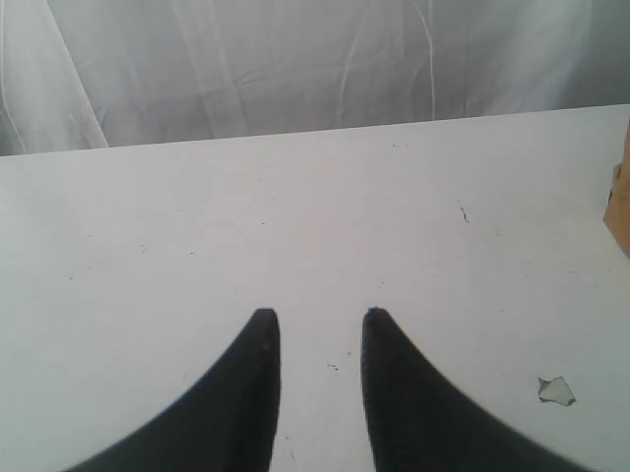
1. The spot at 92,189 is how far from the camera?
The spot at 92,189 sits about 66.4 cm away.
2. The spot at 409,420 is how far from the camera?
The spot at 409,420 sits about 7.3 cm away.
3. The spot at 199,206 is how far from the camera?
The spot at 199,206 sits about 58.3 cm away.
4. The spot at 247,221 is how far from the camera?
The spot at 247,221 sits about 53.5 cm away.
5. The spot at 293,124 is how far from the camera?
The spot at 293,124 sits about 82.0 cm away.
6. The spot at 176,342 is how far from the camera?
The spot at 176,342 sits about 38.1 cm away.
